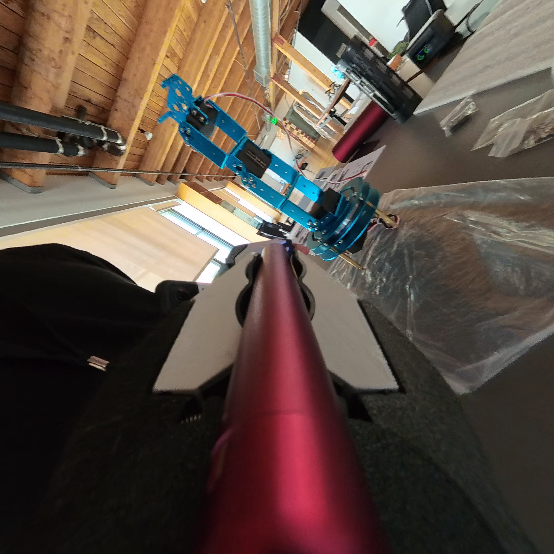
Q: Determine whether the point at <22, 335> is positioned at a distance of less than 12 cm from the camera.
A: No.
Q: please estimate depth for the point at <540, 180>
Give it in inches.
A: The point at <540, 180> sits about 7.0 in away.
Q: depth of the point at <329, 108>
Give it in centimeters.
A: Looks like 350.4 cm.
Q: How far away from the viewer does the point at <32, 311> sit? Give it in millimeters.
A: About 222 mm from the camera.
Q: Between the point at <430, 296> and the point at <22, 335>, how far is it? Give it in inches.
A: I'd say 14.3 in.
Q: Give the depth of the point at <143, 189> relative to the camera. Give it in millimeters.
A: Depth: 4155 mm.
